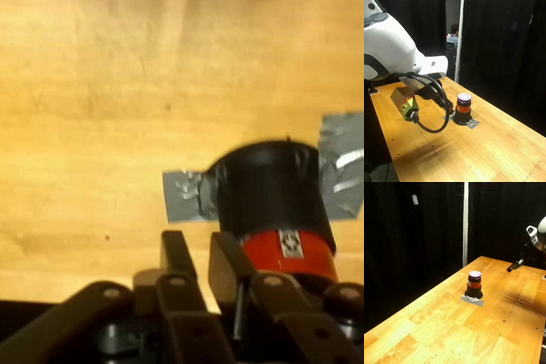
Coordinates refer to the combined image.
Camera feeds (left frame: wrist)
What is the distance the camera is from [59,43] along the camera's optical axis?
0.917 ft

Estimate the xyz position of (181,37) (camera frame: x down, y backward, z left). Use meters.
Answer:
(-0.087, -0.282, 0.001)

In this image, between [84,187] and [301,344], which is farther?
[84,187]

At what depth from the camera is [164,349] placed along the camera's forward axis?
91 mm

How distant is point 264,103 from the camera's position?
12.80 inches

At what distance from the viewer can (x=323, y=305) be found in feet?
0.42

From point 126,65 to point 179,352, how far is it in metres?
0.23

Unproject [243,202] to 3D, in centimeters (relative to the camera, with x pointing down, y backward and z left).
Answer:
(1.5, -34.6, -4.4)

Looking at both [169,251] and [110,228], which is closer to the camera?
[169,251]

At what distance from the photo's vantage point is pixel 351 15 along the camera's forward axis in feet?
0.92

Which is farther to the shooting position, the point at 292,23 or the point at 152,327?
the point at 292,23

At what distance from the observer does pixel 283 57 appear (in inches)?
11.71

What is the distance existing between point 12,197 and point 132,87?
0.17 meters

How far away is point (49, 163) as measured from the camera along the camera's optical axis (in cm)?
36.3

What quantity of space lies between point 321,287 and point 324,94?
12.5 cm

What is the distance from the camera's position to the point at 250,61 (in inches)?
11.72

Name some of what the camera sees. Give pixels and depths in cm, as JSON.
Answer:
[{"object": "cup", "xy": [276, 197], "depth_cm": 34.4}]

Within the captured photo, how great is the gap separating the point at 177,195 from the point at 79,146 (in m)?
0.10
